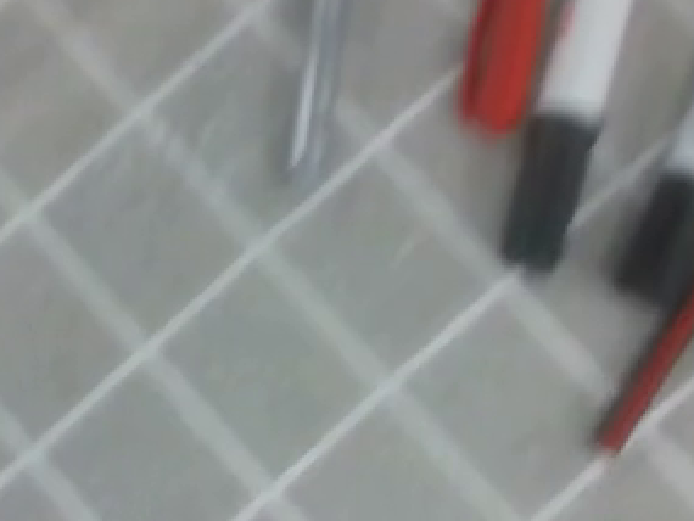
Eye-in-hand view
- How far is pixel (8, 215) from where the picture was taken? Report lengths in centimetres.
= 37.5
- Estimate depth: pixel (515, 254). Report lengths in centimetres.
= 36.8
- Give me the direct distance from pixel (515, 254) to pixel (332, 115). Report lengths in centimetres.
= 5.9
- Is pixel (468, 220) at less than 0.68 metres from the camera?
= yes
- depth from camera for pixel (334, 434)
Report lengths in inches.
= 14.3
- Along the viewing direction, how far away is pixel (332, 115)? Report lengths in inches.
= 15.1
